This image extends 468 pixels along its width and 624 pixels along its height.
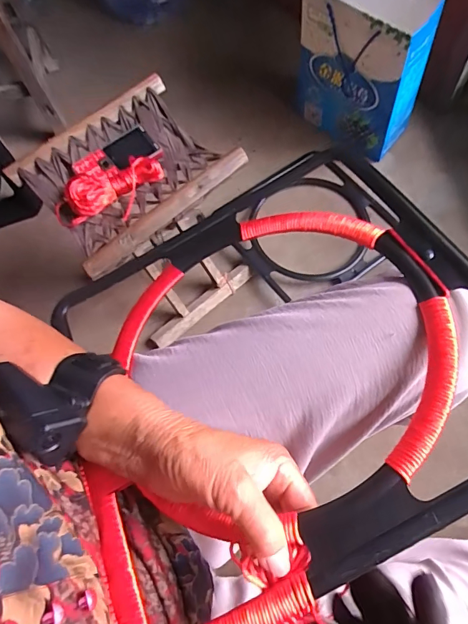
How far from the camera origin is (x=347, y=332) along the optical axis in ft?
0.956

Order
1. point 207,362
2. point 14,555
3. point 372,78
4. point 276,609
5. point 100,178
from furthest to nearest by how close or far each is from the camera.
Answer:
point 372,78 > point 100,178 > point 207,362 > point 276,609 > point 14,555

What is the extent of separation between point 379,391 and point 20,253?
3.490 ft

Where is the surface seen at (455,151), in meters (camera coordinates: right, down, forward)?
(0.555, -0.376, 1.016)

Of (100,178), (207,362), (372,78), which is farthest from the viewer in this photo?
(372,78)

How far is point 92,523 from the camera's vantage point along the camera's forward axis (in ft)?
0.885

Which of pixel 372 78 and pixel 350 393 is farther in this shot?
pixel 372 78

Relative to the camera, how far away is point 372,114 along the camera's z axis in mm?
918

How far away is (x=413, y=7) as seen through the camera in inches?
31.70

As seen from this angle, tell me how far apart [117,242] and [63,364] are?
0.326 meters

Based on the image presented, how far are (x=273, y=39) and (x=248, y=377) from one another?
4.451 feet

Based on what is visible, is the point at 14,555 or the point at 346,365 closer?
the point at 14,555

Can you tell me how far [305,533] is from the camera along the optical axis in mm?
235

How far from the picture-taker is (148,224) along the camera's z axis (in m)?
0.591

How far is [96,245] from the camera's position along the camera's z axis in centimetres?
60.0

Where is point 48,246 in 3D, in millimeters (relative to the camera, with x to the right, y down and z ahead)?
(-444, -138, 1092)

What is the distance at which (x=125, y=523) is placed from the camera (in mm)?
274

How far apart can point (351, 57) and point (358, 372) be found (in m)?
0.786

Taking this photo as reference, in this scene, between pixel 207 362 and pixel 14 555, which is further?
pixel 207 362

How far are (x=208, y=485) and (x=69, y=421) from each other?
8.8cm

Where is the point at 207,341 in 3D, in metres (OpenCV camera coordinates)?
(-0.018, 0.030, 0.335)

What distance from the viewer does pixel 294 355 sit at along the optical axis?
294 mm

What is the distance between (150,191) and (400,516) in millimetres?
563
